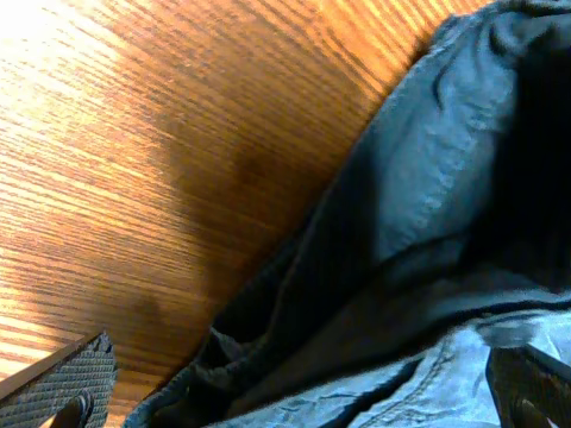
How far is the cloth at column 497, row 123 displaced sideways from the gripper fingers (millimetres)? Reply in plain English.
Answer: The lateral offset of the cloth at column 497, row 123 from the gripper fingertips is 70 mm to the right.
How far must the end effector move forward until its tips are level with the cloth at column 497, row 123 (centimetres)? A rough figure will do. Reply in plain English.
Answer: To be level with the cloth at column 497, row 123, the gripper must still advance 7 cm.
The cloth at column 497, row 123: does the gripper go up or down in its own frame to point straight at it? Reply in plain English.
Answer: In the end effector's frame, the vertical direction toward the cloth at column 497, row 123 is up.
